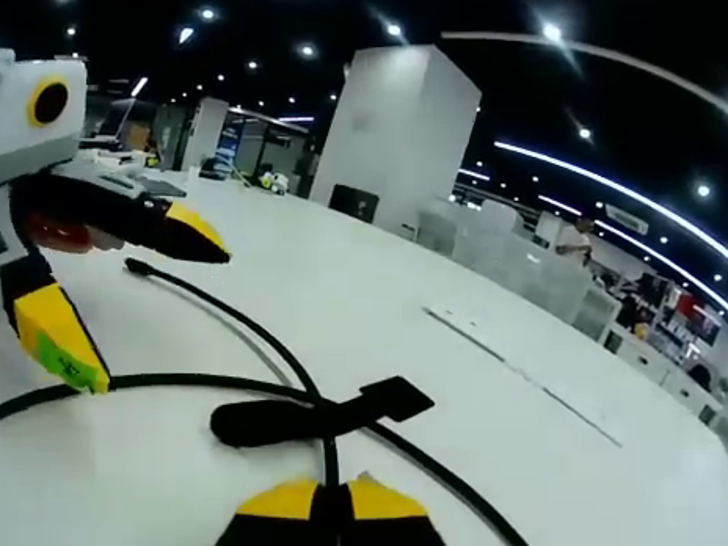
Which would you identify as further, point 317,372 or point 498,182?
point 498,182

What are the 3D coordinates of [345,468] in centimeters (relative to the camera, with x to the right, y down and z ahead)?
(-0.6, 8.7, 12.9)

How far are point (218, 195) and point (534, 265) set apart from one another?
3.257ft

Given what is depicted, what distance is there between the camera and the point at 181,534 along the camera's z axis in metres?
0.069

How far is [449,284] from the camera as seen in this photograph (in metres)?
0.638

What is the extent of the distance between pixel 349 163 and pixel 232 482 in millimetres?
3310

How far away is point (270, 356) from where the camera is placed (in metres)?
0.197

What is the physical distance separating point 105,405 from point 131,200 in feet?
0.361

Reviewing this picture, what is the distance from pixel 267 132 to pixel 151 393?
20.291ft

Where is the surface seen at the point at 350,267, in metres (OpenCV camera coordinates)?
(-0.020, -0.008, 0.497)

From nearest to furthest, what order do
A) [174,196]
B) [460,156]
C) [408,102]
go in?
[174,196] → [408,102] → [460,156]

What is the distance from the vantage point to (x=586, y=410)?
10.83 inches

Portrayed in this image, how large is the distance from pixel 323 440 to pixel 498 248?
104.6 cm

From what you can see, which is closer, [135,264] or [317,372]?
[317,372]

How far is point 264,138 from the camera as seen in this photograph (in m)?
5.491

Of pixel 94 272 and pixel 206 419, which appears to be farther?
pixel 94 272

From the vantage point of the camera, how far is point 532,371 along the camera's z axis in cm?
33.1

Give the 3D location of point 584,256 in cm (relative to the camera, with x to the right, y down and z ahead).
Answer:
(237.3, -26.5, 298.1)

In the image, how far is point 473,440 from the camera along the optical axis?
17.8 centimetres

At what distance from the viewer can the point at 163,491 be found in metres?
0.082

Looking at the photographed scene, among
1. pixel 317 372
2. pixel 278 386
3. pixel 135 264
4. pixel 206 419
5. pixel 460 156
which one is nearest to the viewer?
pixel 206 419

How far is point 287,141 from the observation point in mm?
5539

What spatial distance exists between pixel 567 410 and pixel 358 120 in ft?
10.982
